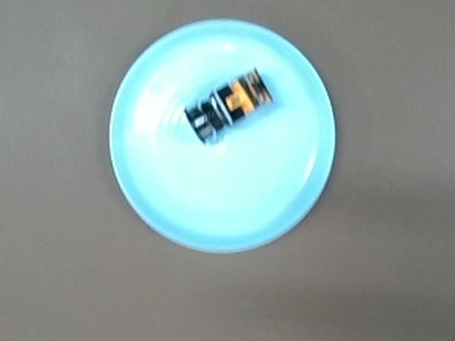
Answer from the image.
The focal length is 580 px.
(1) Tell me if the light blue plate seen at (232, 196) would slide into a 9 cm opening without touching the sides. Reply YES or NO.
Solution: NO.
